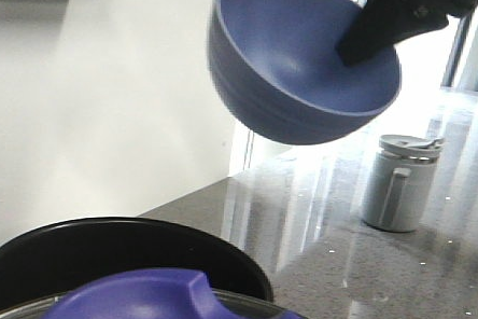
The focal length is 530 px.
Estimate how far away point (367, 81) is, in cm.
41.2
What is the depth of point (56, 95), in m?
0.550
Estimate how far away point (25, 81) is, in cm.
51.4
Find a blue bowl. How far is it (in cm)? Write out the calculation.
Location: (283, 65)
Edge pixels: (210, 70), (399, 70)
Apparent size = 399 − 210 = 189 px
Real size ≈ 14.1 cm
Depth = focal length × real size ÷ apparent size = 530 × 14.1 ÷ 189 = 39.5 cm
